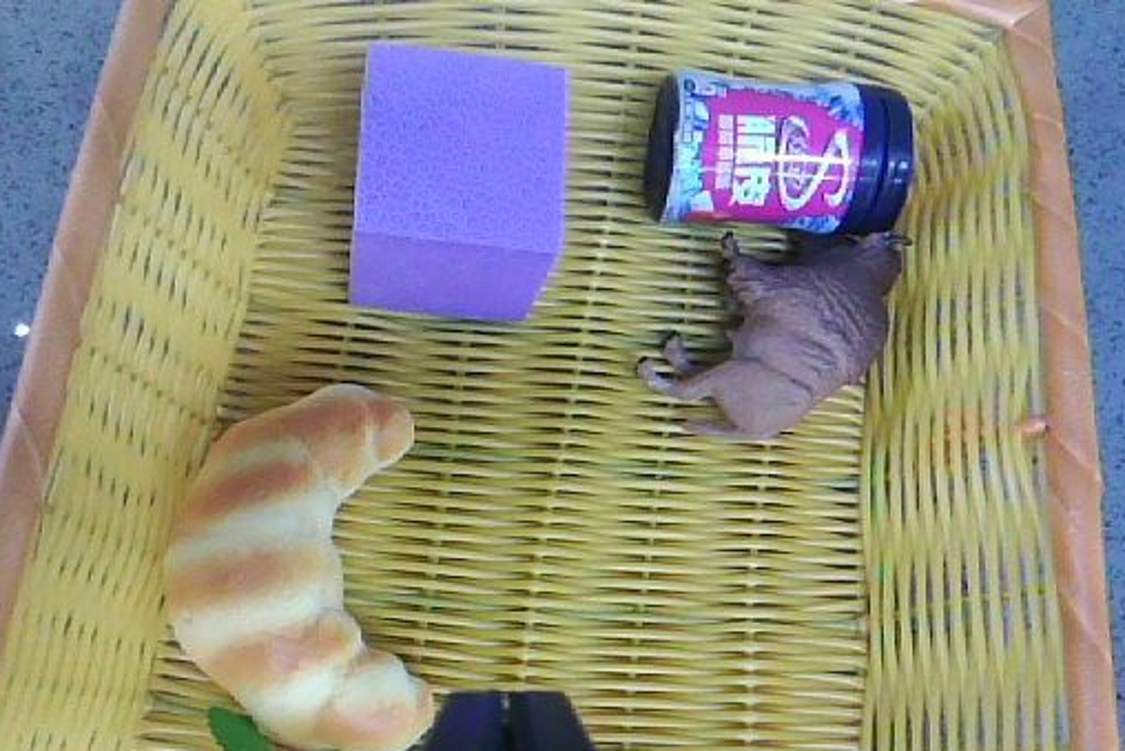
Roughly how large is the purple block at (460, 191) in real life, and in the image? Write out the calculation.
Physical size ~ 7.8 cm
Opposite edges: (451, 316), (472, 53)
Size in pixels = sqrt((472 - 451)**2 + (316 - 53)**2) = 264 px
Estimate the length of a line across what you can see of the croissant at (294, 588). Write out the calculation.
Physical size ~ 9.8 cm
Opposite edges: (282, 408), (306, 746)
Size in pixels = sqrt((306 - 282)**2 + (746 - 408)**2) = 339 px
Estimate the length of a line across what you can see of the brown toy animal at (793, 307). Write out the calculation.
Physical size ~ 7.9 cm
Opposite edges: (709, 433), (840, 238)
Size in pixels = sqrt((840 - 709)**2 + (433 - 238)**2) = 235 px
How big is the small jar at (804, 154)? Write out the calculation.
Physical size ~ 8.4 cm
Opposite edges: (651, 145), (914, 161)
Size in pixels = sqrt((914 - 651)**2 + (161 - 145)**2) = 263 px
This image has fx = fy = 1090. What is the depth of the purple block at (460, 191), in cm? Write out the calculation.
Distance = focal length * physical size / size in pixels = 1090 * 7.8 / 264 = 32.2 cm
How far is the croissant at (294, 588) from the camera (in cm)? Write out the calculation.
Distance = focal length * physical size / size in pixels = 1090 * 9.8 / 339 = 31.5 cm
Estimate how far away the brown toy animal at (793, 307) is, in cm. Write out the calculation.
Distance = focal length * physical size / size in pixels = 1090 * 7.9 / 235 = 36.6 cm
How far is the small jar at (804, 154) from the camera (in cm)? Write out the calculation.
Distance = focal length * physical size / size in pixels = 1090 * 8.4 / 263 = 34.8 cm
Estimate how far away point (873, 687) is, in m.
0.339
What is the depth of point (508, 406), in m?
0.359
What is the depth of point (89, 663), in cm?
29.3
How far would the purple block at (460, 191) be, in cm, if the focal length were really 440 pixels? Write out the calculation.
Distance = focal length * physical size / size in pixels = 440 * 7.8 / 264 = 13.0 cm
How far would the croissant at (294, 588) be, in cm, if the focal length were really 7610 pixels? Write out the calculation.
Distance = focal length * physical size / size in pixels = 7610 * 9.8 / 339 = 220.0 cm
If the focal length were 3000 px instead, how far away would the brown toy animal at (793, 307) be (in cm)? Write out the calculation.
Distance = focal length * physical size / size in pixels = 3000 * 7.9 / 235 = 100.9 cm
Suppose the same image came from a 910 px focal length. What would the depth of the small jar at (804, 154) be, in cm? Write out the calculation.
Distance = focal length * physical size / size in pixels = 910 * 8.4 / 263 = 29.1 cm
